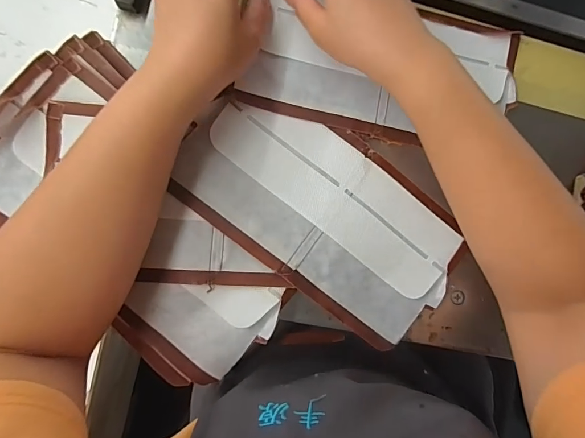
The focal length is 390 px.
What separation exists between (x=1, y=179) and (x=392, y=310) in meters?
0.307

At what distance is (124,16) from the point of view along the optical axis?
313mm

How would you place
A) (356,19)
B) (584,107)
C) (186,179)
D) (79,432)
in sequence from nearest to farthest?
(79,432) < (356,19) < (186,179) < (584,107)

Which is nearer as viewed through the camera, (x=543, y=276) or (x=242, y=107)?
(x=543, y=276)

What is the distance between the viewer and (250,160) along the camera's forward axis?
0.311m

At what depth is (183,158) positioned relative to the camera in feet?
0.972

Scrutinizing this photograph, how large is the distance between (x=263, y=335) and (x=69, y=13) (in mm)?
390

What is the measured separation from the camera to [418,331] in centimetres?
32.1

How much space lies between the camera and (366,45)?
25.7cm

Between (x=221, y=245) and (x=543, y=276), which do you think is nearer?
(x=543, y=276)

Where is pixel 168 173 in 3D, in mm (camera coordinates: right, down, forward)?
(-87, -32, 286)

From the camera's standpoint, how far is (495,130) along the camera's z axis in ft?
0.824

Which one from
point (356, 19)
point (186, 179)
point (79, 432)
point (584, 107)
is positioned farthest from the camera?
point (584, 107)

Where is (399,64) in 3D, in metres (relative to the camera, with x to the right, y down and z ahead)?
(0.070, -0.101, 0.252)

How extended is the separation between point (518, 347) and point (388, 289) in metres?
0.101

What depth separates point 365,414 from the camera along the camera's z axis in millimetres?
234

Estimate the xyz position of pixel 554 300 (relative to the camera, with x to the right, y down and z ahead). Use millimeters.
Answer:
(168, 52, 240)

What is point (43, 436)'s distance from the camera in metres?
0.205

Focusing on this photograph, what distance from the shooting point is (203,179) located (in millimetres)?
300

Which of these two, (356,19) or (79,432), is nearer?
(79,432)

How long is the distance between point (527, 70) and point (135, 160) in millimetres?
329

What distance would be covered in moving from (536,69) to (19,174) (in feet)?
1.385

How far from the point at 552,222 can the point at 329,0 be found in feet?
0.680
